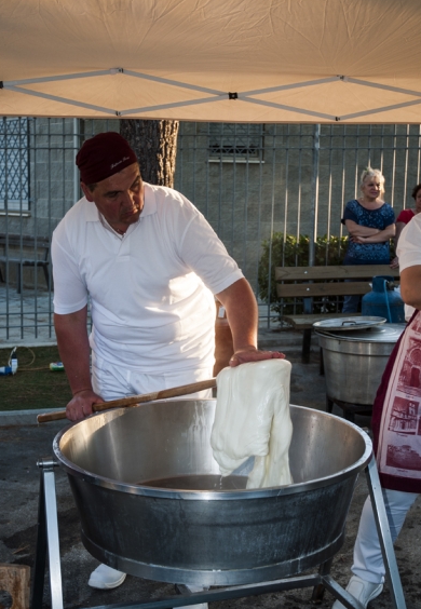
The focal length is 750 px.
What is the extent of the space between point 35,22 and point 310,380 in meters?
4.89

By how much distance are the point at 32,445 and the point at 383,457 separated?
3.15 metres

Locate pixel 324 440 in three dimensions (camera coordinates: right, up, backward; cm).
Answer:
(38, -45, -249)

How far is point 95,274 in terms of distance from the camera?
304cm

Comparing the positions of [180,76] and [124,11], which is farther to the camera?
[180,76]

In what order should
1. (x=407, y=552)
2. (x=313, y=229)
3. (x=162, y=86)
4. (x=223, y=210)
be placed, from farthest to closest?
(x=223, y=210)
(x=313, y=229)
(x=162, y=86)
(x=407, y=552)

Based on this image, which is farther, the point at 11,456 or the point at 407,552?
the point at 11,456

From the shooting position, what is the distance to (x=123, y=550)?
2014 mm

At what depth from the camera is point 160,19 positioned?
290 centimetres

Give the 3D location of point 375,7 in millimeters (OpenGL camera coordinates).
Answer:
(582, 1051, -2679)

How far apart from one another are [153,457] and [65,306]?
0.81 metres

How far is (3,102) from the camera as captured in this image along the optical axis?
15.5 ft

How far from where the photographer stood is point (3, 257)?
41.3 ft

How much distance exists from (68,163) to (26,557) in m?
8.68

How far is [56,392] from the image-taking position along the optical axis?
22.2 ft

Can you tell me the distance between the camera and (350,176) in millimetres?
12101

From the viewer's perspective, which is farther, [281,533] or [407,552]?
[407,552]

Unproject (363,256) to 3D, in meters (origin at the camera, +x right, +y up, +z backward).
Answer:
(1.74, 0.55, -8.57)

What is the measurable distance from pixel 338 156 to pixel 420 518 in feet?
29.5

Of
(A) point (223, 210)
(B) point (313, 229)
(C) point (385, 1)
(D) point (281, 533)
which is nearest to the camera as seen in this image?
(D) point (281, 533)

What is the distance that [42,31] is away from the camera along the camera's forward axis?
3140 mm

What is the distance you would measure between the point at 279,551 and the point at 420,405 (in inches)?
44.4

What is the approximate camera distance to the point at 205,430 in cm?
270
